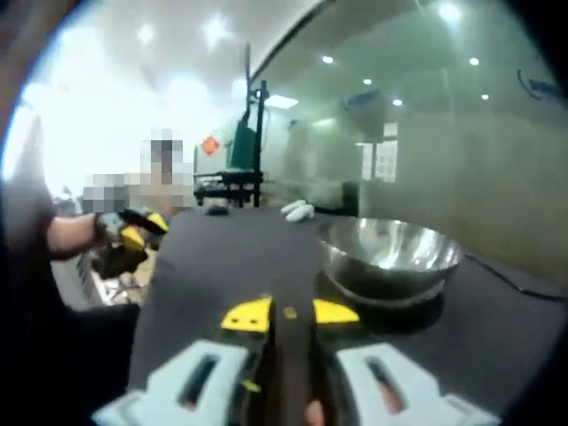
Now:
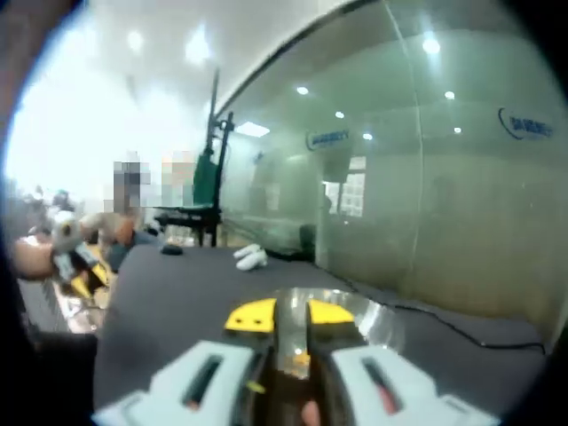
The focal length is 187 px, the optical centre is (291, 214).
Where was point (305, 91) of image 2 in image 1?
[331, 60]
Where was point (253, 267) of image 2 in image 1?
[301, 219]
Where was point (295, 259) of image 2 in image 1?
[338, 214]
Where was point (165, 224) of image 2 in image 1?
[203, 198]
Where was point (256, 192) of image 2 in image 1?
[293, 157]
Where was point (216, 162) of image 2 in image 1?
[254, 128]
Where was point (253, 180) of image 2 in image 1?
[289, 146]
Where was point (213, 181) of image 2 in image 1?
[252, 146]
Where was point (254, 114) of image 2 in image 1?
[282, 85]
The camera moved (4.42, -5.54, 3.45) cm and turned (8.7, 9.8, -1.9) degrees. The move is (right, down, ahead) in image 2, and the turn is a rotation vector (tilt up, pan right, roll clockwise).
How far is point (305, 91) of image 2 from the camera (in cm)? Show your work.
Same point in image 1: (331, 60)
Lens distortion: too large to triangulate
Depth ~ 86.8 cm
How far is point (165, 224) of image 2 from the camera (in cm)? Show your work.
Same point in image 1: (203, 198)
Lens distortion: too large to triangulate
Depth ~ 156.2 cm
